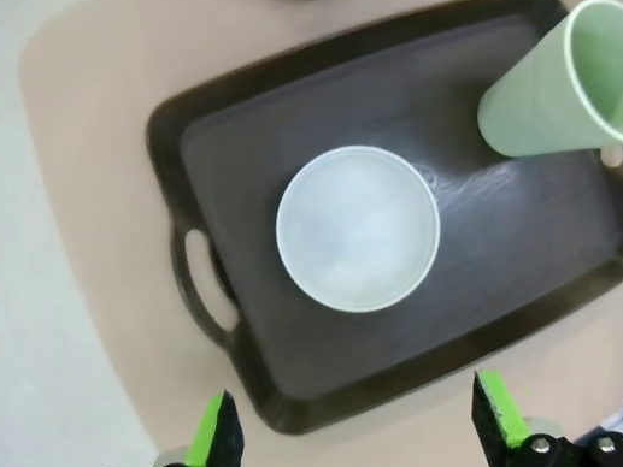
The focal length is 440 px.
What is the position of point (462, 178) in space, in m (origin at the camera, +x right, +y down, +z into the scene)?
(0.132, -0.048, 0.367)

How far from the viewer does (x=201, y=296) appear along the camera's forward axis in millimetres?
341

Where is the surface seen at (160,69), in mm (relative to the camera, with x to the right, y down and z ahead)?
(-123, -133, 325)

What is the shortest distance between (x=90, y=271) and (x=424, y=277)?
0.28 metres

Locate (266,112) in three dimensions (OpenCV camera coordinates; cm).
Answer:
(-3.6, -9.7, 34.1)

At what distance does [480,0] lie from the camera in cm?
34.3

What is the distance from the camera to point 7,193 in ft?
2.53

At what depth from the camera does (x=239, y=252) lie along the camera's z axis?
344 millimetres

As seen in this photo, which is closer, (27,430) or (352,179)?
(352,179)

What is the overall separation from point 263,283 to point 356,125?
0.15 m

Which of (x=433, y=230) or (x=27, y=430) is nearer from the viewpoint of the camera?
(x=433, y=230)

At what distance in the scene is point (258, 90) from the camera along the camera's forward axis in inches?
13.30

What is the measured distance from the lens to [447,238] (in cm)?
36.8

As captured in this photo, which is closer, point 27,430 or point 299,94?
point 299,94

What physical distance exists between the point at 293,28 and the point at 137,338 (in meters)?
0.29

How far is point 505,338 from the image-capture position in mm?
382

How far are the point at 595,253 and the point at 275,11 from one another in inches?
15.59

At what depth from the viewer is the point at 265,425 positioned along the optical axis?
35.7cm

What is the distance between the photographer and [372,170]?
0.34 m

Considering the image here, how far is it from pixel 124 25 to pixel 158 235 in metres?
0.18

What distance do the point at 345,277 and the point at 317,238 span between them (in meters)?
0.04
